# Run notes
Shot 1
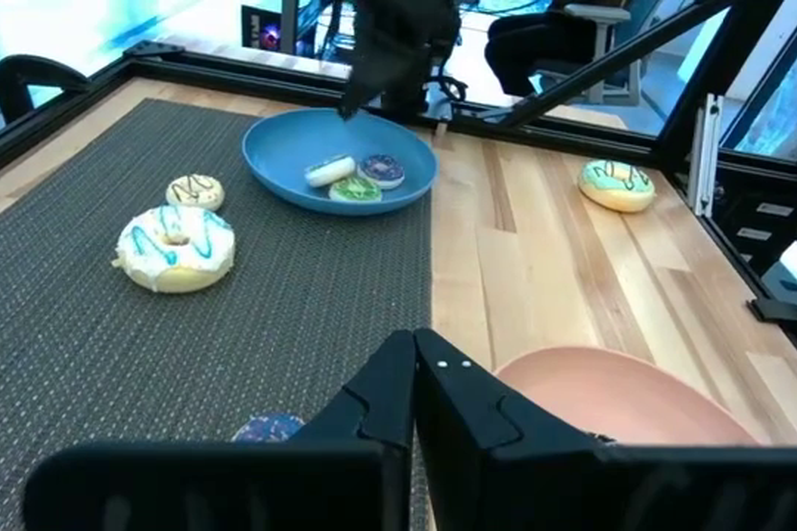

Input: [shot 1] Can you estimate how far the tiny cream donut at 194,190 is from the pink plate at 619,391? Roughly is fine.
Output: 37 cm
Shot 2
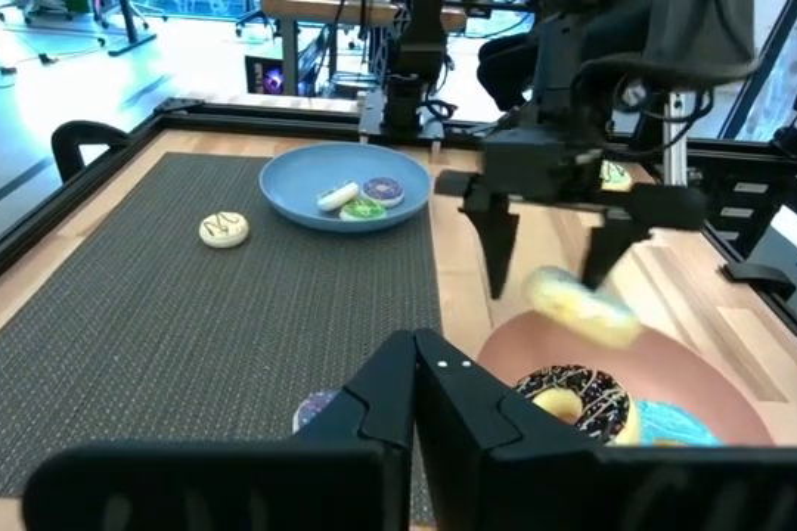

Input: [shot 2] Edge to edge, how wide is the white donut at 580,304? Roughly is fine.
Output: 3 cm
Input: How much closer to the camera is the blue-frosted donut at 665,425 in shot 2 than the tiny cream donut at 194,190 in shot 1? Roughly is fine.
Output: 13 cm
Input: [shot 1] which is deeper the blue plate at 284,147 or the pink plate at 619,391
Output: the blue plate
